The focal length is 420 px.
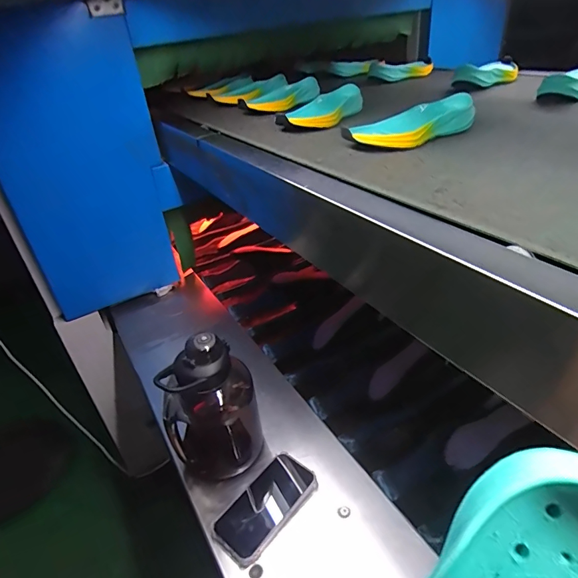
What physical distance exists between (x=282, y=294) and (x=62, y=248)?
29.38 inches

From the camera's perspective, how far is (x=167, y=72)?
0.910 m

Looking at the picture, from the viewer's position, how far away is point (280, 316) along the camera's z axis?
44.17 inches

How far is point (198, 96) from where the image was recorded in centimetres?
102.2

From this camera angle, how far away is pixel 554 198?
384 mm

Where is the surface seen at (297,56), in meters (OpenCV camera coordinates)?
(0.024, -0.626, 1.123)

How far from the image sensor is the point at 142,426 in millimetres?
1303

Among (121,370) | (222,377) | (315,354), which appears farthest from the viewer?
(121,370)

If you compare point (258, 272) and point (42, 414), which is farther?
point (42, 414)

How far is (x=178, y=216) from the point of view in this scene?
105.0cm

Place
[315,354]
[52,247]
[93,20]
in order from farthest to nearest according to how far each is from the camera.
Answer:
[52,247]
[315,354]
[93,20]

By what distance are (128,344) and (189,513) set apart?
42.88 inches

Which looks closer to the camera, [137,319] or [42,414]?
[137,319]

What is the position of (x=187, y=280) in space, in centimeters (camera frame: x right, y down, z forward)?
(-28.4, -2.5, 117.1)

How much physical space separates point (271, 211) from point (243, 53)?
51.0 cm

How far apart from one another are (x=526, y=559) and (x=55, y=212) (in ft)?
4.389

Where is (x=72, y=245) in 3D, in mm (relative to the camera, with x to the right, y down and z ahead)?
(-684, -137, 1318)

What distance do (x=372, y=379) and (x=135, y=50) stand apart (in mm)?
804

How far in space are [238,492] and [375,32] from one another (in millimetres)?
1197

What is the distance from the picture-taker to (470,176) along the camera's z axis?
45.7 cm

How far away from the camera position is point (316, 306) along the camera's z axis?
1.139 metres

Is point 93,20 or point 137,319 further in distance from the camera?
point 137,319

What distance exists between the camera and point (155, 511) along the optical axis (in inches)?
67.46
